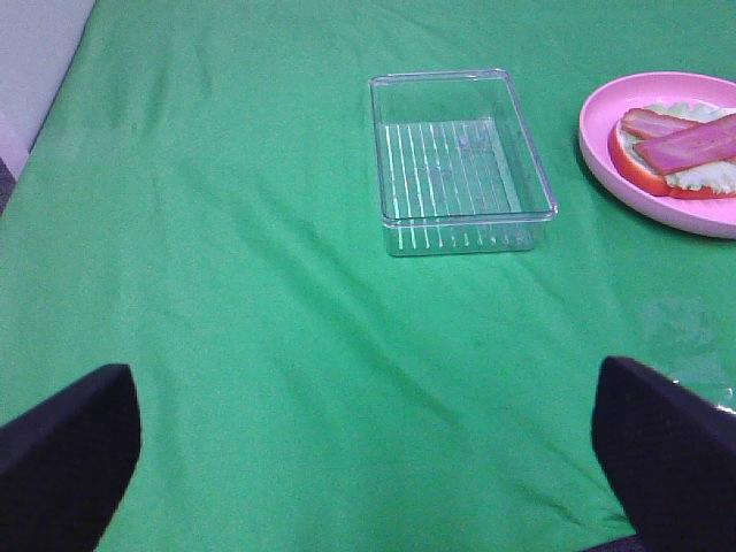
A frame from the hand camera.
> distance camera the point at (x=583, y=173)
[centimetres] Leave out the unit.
52.3
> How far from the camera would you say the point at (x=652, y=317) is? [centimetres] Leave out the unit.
42.2
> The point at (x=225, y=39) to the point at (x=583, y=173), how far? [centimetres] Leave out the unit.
43.3
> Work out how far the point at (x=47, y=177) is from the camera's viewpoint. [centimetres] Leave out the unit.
52.6
